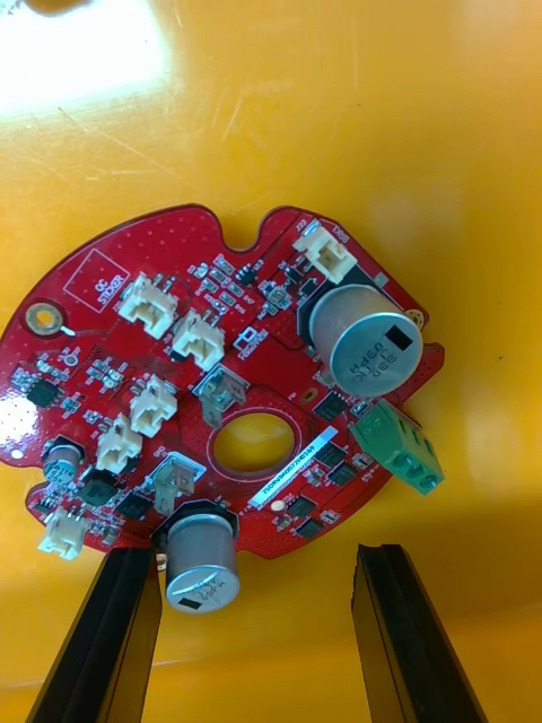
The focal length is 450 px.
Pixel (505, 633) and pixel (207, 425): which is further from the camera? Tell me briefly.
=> Pixel (505, 633).
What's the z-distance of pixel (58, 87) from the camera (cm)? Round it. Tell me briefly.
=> Depth: 8 cm.
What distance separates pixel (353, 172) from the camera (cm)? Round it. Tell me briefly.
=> Roughly 9 cm.
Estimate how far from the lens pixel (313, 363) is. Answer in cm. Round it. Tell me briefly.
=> 9 cm or so.
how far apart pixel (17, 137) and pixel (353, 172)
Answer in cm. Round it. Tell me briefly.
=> My estimate is 6 cm.
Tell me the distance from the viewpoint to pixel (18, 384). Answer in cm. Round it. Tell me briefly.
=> Roughly 8 cm.
